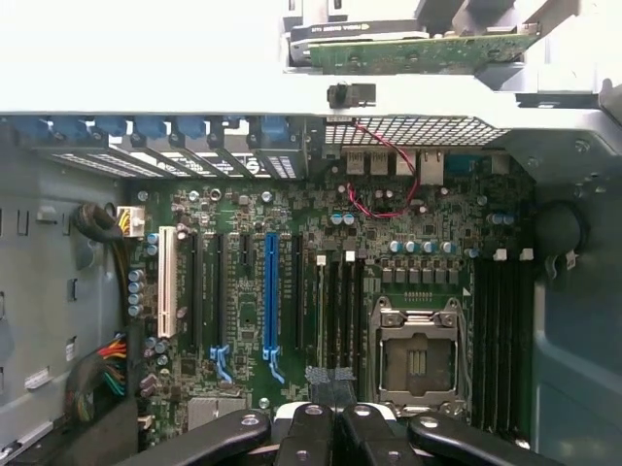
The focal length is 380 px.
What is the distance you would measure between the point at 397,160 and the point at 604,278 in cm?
15.0

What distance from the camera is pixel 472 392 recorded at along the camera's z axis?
30.1cm

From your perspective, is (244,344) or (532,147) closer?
(532,147)

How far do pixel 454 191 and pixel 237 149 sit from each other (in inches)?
7.21

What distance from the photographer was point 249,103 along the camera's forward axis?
0.510ft

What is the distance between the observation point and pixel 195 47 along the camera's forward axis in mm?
318

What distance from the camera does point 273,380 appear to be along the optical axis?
307 millimetres

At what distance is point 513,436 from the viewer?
294 millimetres

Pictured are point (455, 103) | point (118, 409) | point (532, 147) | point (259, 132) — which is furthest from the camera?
point (118, 409)

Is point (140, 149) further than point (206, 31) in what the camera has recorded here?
No

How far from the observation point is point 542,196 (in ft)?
0.952

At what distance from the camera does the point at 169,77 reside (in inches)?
6.11

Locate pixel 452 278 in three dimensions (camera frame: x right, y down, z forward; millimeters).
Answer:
(111, 32, 298)

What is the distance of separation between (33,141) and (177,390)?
0.210 m

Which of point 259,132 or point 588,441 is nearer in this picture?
point 259,132

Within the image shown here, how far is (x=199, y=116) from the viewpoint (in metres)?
0.187

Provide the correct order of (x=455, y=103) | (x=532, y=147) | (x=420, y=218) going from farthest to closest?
1. (x=420, y=218)
2. (x=532, y=147)
3. (x=455, y=103)

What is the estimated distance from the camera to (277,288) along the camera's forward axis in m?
0.302

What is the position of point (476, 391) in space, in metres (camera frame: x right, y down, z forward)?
(0.132, 0.123, 0.301)

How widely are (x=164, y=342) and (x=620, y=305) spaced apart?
313mm

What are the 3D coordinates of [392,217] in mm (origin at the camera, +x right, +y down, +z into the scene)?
(65, -16, 306)

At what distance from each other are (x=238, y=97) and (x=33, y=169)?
0.141 metres

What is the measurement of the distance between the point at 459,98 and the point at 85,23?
1.069 ft
